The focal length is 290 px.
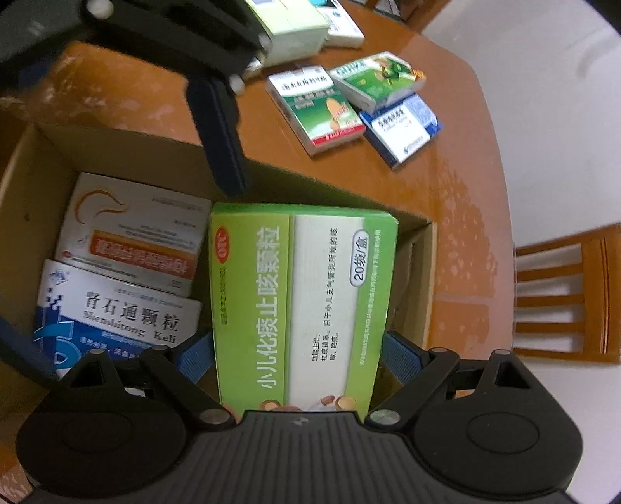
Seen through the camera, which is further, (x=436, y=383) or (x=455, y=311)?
(x=455, y=311)

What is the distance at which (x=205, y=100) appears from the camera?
92 mm

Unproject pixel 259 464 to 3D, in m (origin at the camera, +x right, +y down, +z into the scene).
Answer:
(-0.008, 0.034, 0.041)

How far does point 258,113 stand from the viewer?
10.59 inches

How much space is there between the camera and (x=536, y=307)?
695 mm

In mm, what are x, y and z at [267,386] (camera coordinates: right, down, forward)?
(-16, 54, 122)

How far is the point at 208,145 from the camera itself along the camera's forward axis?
0.106 m

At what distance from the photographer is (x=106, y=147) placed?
14.9cm

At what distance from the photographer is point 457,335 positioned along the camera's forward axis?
1.034ft

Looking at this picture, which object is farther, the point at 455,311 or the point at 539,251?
the point at 539,251

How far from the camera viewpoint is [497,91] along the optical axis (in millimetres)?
883

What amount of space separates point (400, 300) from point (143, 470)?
0.201 meters

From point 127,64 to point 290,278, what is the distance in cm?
33.5

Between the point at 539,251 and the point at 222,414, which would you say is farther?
the point at 539,251

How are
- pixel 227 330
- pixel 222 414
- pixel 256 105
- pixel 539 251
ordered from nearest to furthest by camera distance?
pixel 222 414, pixel 227 330, pixel 256 105, pixel 539 251

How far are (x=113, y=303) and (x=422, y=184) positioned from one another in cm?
34.4

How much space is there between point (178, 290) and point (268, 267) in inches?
4.85

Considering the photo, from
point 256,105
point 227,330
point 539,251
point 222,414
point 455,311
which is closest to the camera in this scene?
point 222,414

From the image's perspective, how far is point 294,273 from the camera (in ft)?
0.394

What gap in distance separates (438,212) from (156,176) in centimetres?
30.7

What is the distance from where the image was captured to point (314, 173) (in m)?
0.280

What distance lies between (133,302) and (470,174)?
436mm

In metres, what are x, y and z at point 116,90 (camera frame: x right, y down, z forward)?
(-0.207, -0.195, 0.225)
